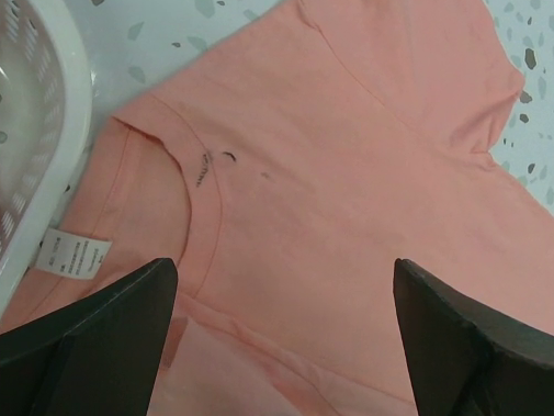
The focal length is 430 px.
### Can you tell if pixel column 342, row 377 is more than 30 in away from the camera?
no

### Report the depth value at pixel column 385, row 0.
33 cm

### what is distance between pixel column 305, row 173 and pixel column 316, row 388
17 cm

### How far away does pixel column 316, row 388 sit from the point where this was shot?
35 cm

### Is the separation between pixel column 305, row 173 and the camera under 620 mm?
yes

